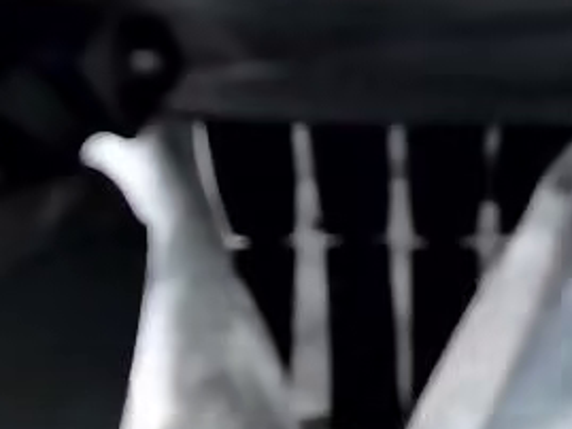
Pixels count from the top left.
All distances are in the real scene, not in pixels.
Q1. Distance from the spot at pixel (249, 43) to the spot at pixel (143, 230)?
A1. ~3 centimetres

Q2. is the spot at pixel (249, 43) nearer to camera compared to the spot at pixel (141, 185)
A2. Yes

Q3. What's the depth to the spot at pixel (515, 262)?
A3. ~9 centimetres

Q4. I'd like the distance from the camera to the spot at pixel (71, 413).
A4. ~8 centimetres

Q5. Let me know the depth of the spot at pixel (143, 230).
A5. ~8 centimetres

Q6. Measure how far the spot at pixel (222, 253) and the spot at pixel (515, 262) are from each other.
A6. ~5 centimetres

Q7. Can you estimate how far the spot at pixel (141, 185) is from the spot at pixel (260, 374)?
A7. ~4 centimetres

